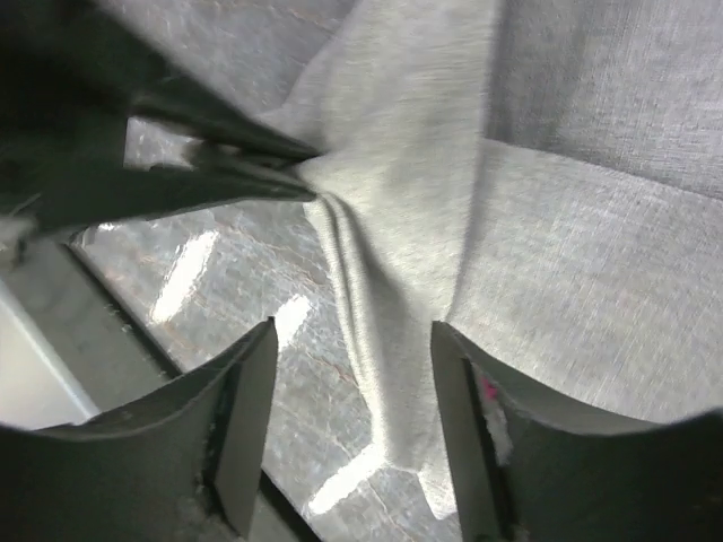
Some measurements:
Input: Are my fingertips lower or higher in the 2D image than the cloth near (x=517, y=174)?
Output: lower
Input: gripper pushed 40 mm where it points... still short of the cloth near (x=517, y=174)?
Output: yes
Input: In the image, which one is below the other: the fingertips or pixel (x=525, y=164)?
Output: the fingertips
